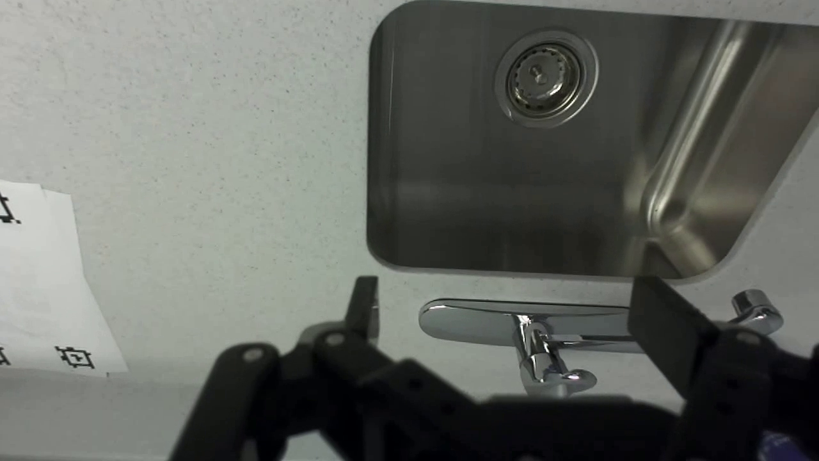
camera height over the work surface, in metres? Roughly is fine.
0.37
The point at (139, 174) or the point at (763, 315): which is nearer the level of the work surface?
point at (139, 174)
